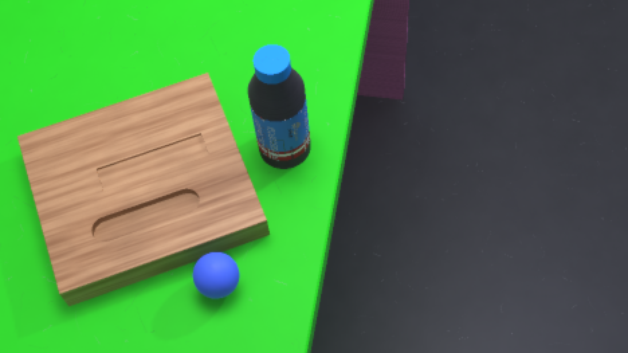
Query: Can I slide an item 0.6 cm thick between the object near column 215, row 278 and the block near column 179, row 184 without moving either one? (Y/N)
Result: Y
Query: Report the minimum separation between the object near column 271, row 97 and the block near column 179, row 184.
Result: 1.9 cm
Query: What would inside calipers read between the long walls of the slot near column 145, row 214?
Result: 2.5 cm
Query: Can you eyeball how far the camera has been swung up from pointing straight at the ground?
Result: 31°
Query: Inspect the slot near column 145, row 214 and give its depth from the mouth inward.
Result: 0.8 cm
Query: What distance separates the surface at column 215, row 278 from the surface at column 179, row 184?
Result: 10.5 cm
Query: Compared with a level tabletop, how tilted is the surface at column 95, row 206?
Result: 0°
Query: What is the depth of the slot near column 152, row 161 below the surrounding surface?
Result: 0.3 cm
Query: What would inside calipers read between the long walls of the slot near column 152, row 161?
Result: 2.6 cm
